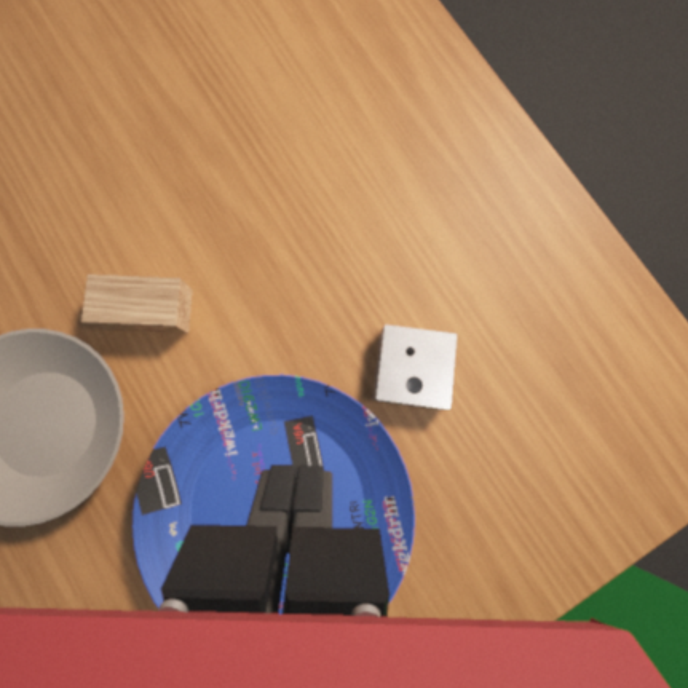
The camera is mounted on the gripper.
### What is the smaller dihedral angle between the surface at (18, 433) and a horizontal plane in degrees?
Roughly 0°

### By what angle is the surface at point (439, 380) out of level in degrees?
Roughly 0°

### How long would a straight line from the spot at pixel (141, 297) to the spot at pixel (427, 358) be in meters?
Roughly 0.251 m

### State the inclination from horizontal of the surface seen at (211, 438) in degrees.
Roughly 28°

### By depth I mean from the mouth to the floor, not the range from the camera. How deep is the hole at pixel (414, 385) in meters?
Roughly 0.019 m

